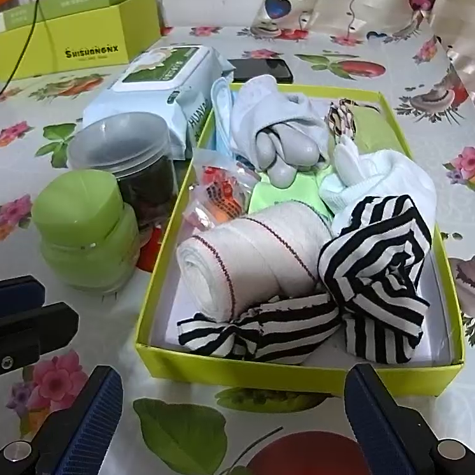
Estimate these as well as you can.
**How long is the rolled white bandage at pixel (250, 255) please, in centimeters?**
Around 7.9 centimeters, longest side.

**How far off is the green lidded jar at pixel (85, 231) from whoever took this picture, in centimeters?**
Its depth is about 19.2 centimeters.

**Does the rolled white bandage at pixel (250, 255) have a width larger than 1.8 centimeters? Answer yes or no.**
yes

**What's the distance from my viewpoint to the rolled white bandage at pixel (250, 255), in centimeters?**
The camera is 17.7 centimeters from the rolled white bandage at pixel (250, 255).

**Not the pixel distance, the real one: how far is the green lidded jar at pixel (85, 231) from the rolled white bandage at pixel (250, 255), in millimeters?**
My estimate is 87 millimeters.

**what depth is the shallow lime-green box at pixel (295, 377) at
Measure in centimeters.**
16.6 centimeters from the camera.

